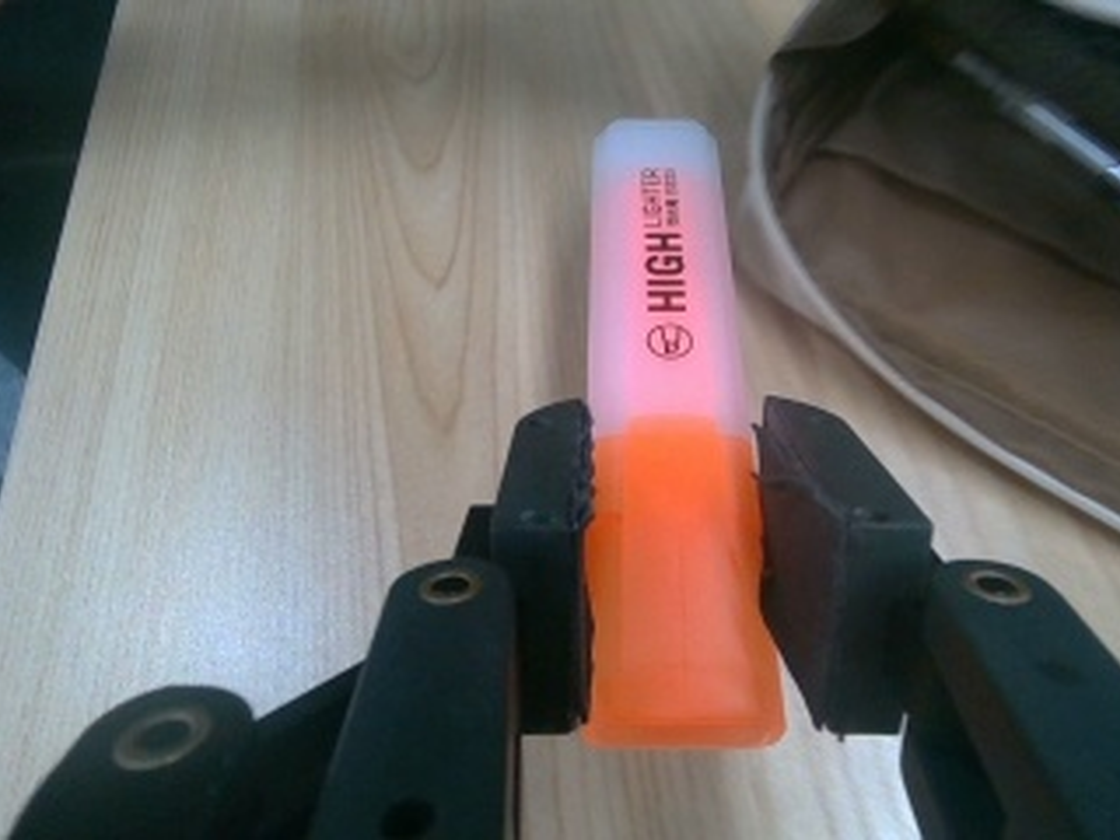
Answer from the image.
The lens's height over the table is 14.1 cm.
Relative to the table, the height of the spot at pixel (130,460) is 0.0 cm.
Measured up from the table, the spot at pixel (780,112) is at 2.1 cm.
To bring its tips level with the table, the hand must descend 4.0 cm.
